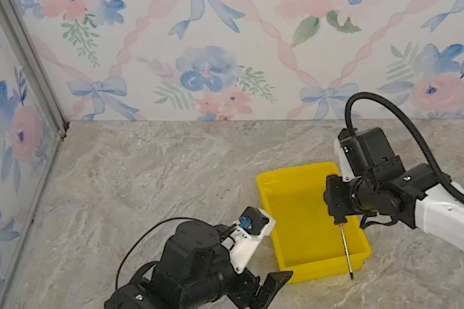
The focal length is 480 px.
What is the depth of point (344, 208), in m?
0.803
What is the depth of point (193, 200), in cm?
108.0
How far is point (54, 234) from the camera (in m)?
1.029
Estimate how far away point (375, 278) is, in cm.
96.3
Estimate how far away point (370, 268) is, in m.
0.976
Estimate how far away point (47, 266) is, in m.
0.979
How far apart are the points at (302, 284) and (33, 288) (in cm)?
53.0
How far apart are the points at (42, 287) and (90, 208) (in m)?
0.194
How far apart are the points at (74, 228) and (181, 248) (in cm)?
55.0
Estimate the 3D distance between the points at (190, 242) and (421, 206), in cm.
29.4
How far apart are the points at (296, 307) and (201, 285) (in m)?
0.330
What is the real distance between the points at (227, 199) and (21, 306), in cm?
45.9
